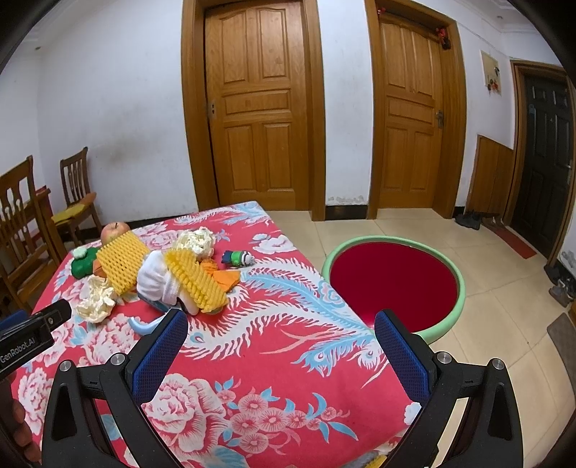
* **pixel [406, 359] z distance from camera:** 7.1 centimeters
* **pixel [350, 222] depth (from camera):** 168.3 centimeters
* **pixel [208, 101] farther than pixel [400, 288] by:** 101.0 centimeters
